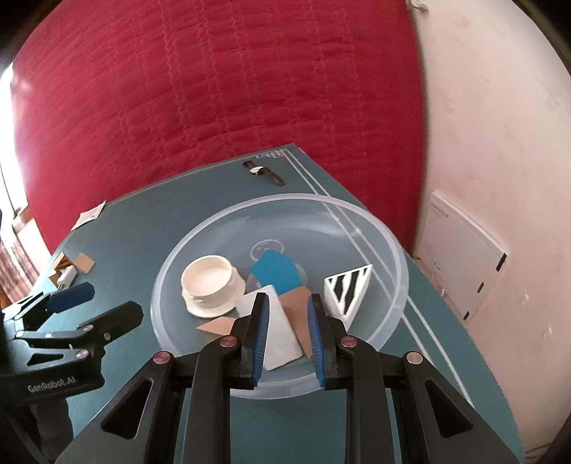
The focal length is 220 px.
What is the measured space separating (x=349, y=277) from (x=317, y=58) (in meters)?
0.618

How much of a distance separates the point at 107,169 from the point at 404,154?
1018 mm

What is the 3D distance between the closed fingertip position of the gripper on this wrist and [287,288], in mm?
55

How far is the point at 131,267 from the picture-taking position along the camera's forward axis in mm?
266

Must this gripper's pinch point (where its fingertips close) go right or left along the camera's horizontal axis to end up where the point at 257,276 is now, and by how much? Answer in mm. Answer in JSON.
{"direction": "left", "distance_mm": 26}

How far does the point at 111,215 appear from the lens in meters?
0.459

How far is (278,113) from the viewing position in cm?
54.2

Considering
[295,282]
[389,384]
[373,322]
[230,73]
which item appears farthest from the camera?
[230,73]

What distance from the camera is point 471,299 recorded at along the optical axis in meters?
0.560

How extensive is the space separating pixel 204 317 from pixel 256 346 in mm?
122

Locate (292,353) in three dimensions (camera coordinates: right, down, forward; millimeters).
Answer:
(4, 80, 145)

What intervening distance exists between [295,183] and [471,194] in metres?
0.602

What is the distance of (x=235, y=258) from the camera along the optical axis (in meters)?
0.244

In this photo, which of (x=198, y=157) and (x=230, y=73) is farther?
(x=198, y=157)

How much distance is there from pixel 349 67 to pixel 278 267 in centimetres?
63.6

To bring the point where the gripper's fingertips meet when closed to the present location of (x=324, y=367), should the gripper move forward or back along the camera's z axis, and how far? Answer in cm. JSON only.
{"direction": "back", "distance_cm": 6.3}

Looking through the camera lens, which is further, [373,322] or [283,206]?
[283,206]

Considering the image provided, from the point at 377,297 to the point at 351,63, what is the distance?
0.651 m

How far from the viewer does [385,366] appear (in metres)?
0.066

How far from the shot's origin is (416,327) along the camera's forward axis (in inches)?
5.75

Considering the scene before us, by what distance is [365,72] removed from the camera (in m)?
0.485

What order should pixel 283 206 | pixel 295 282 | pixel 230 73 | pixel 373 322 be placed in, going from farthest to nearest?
pixel 230 73, pixel 283 206, pixel 295 282, pixel 373 322

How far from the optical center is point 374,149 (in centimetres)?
63.5

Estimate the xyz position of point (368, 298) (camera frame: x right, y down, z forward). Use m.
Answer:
(0.071, 0.049, 0.178)

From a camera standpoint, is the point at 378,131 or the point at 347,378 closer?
the point at 347,378

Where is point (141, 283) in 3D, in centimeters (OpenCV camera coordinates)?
(-18.5, 5.2, 23.5)

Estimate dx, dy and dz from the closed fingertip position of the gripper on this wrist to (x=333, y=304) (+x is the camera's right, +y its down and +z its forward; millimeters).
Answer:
(32, 8, 22)
